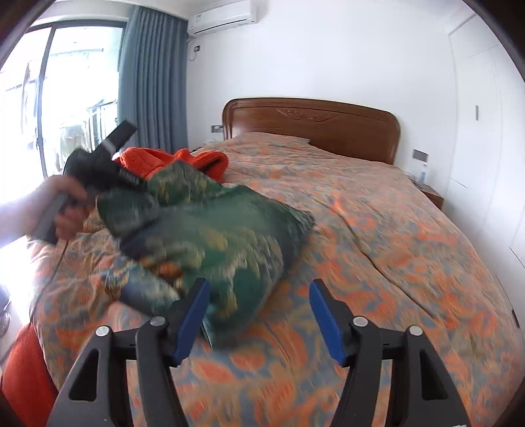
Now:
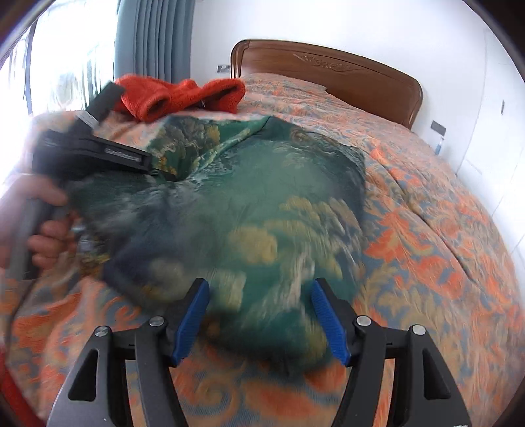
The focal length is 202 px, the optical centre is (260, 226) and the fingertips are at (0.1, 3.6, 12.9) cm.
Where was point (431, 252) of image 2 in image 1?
[359, 288]
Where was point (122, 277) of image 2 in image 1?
[135, 295]
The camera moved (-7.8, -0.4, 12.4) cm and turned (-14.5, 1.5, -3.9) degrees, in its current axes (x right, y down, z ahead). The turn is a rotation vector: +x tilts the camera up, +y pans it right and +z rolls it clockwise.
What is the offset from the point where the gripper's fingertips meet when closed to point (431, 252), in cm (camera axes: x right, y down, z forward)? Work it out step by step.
Match in image 1: (359, 288)
Lens distortion: too large to triangulate
Depth by eye ≈ 19.9 cm
Right of the camera ≈ 23.4 cm
Down from the camera ≈ 3.5 cm
Offset = (right, down, depth) − fingertips = (23.4, 3.5, 19.9) − (0.1, 3.6, 12.9) = (23.3, -0.1, 7.0) cm
Between the fingers? no
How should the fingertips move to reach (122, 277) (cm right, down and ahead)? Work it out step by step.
Match in image 1: (135, 295)
Lens distortion: too large to triangulate
Depth by eye ≈ 11.4 cm
Right of the camera ≈ -9.6 cm
Down from the camera ≈ 3.6 cm
Offset = (right, down, depth) − fingertips = (-9.6, 3.6, 11.4) − (0.1, 3.6, 12.9) = (-9.7, 0.0, -1.5) cm
Between the fingers? no
